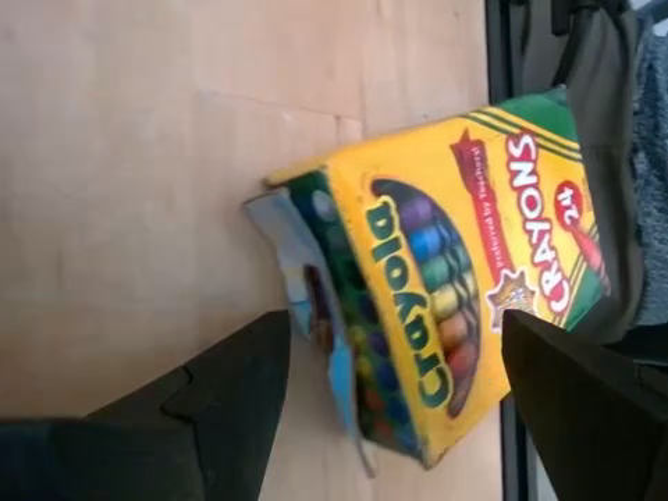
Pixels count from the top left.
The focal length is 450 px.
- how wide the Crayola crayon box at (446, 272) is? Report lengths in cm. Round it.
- It's about 7cm across.
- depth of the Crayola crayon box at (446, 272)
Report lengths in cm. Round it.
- Roughly 11cm from the viewpoint.
